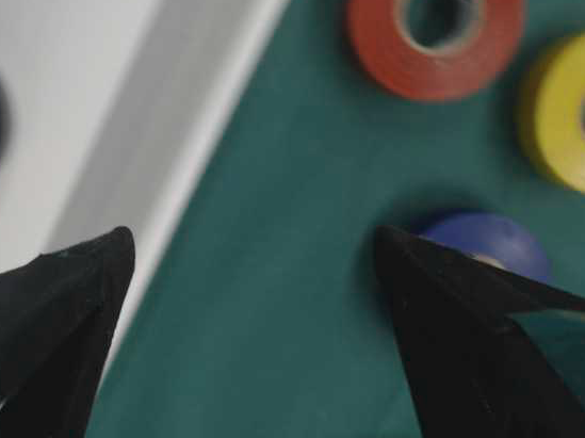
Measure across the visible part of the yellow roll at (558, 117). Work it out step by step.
True size ≈ 6.1 cm
Endpoints: (558, 43), (558, 181)
Apparent size = 181 − 43 = 138 px
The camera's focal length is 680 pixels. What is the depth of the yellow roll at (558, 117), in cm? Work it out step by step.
Distance from the camera = focal length × true size / apparent size = 680 × 6.1 / 138 = 30.1 cm
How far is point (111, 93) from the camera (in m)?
0.280
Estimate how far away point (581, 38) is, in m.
0.289
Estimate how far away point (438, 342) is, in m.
0.131
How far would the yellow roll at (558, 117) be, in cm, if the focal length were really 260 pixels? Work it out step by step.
Distance from the camera = focal length × true size / apparent size = 260 × 6.1 / 138 = 11.5 cm
